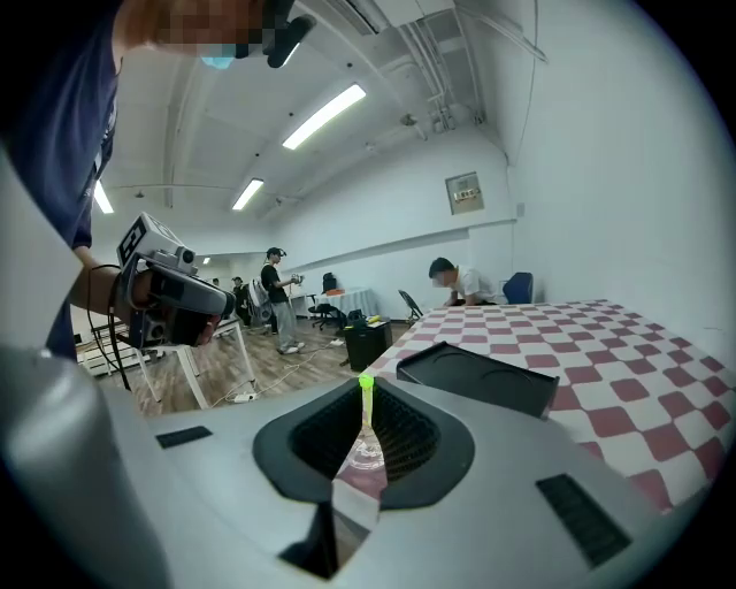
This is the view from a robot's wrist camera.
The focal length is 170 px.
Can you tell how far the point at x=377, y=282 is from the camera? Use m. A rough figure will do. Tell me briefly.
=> 3.2 metres or so.
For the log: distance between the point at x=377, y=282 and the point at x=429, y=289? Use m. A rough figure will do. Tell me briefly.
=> Best guess: 1.0 metres.
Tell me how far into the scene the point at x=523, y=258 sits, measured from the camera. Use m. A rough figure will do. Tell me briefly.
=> Around 1.8 metres.
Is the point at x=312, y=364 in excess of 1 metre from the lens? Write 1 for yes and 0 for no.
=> 1
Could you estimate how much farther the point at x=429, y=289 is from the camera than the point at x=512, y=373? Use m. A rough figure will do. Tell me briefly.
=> Something like 2.5 metres.
